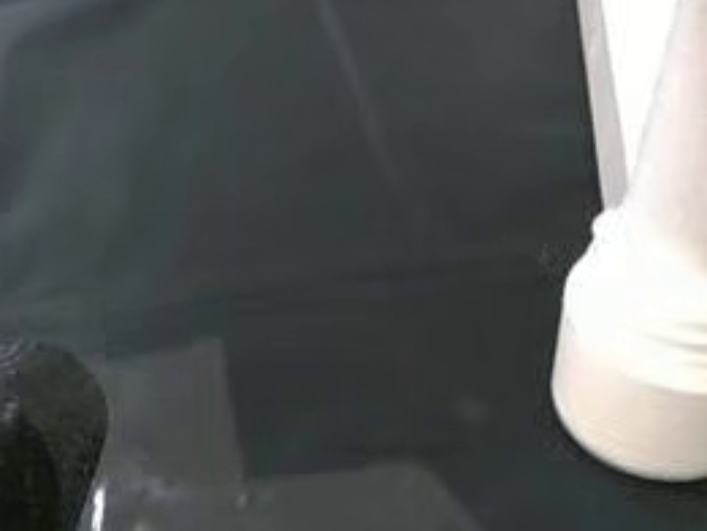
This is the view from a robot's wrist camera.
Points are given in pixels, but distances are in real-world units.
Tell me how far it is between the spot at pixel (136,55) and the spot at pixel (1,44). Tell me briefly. approx 0.059 m
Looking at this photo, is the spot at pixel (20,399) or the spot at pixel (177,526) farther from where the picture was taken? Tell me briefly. I'd go with the spot at pixel (177,526).
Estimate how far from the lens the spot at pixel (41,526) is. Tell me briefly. It's about 0.085 m away.
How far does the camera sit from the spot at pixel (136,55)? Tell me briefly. Somewhere near 0.453 m.
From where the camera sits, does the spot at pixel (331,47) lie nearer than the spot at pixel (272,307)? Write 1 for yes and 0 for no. 0
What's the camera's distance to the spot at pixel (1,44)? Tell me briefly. Depth: 0.461 m.
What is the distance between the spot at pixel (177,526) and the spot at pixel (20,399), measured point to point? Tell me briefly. The distance is about 0.201 m.
